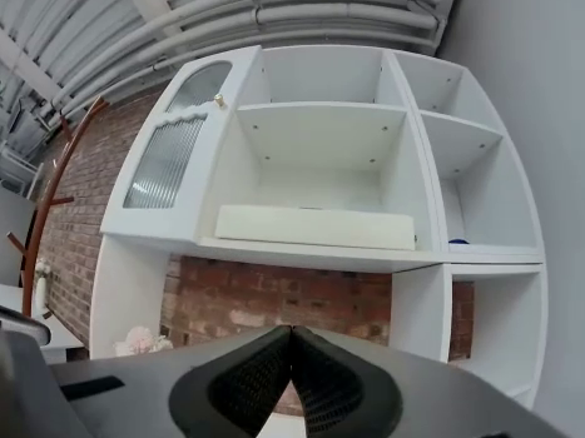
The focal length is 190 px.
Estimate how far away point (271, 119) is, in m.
0.40
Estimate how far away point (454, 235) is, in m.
0.46
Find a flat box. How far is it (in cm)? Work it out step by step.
Pixel: (316, 228)
Opposite edges: (314, 246), (316, 209)
Apparent span = sqrt((316 - 314)**2 + (246 - 209)**2) = 37 px
Actual span ~ 5.7 cm
Distance = focal length * actual span / apparent span = 190 * 5.7 / 37 = 29.3 cm
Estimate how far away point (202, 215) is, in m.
0.31
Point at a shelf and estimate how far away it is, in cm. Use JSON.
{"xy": [302, 254], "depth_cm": 28.3}
